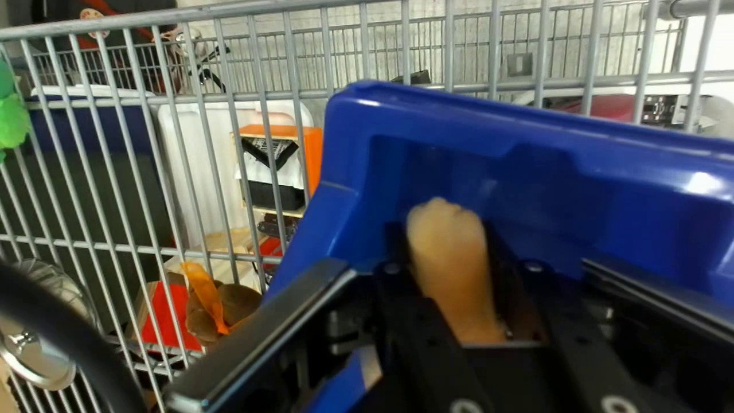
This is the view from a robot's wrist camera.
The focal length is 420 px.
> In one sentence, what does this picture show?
A gripper holds a pale tan object over a bright blue plastic bin, with a metal wire cage and assorted clutter behind it.
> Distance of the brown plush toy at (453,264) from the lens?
Approx. 14.0 centimeters.
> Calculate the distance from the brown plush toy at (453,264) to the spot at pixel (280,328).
Approx. 6.6 centimeters.
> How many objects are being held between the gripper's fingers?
Just one
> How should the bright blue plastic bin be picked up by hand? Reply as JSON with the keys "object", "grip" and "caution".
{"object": "bright blue plastic bin", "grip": "hold it by the rim on opposite sides", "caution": "keep it level so nothing inside spills out"}
